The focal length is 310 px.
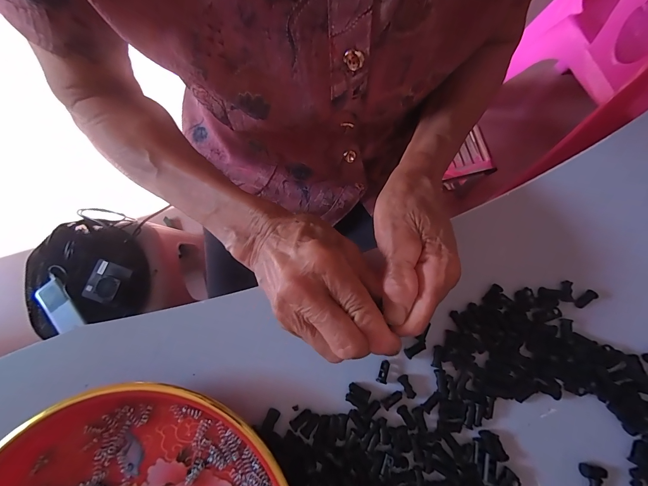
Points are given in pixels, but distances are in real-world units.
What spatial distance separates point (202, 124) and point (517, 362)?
1.449ft

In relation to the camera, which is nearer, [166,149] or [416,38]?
[416,38]

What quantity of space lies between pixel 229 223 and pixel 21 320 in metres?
1.426

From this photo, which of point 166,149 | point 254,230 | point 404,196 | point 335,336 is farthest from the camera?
point 166,149

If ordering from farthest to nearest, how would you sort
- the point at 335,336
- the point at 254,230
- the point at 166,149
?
the point at 166,149 → the point at 254,230 → the point at 335,336

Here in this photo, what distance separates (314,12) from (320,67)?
3.2cm

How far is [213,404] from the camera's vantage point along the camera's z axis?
0.222m

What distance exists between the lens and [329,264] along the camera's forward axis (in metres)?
0.176

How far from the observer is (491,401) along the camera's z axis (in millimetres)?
225

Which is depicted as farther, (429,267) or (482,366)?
(482,366)

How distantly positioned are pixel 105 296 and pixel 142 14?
1.814 feet

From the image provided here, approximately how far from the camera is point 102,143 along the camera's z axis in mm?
263

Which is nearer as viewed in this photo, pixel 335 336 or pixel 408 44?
pixel 335 336

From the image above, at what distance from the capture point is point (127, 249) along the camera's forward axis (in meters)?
0.627

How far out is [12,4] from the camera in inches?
7.71

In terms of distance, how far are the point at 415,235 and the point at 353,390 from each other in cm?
12.6

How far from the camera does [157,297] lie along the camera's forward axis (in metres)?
0.656

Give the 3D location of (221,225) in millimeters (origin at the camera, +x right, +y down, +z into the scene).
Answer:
(-81, -14, 242)

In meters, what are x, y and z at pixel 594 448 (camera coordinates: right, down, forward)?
(0.195, 0.148, 0.221)

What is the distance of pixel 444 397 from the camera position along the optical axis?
227 millimetres

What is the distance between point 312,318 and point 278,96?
0.542ft

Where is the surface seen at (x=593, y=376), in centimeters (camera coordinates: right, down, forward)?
(19.9, 9.9, 22.6)

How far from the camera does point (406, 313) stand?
0.624 ft
